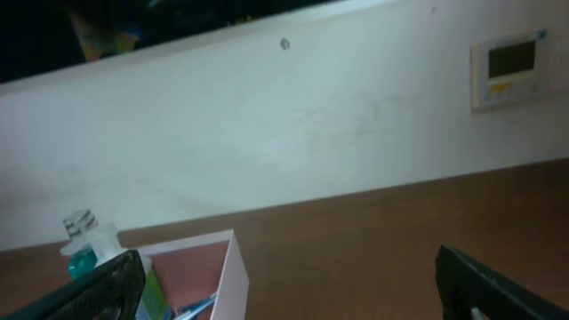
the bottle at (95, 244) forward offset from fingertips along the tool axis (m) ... 0.172
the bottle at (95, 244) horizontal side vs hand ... left
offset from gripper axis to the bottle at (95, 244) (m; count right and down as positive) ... (-0.204, 0.143)
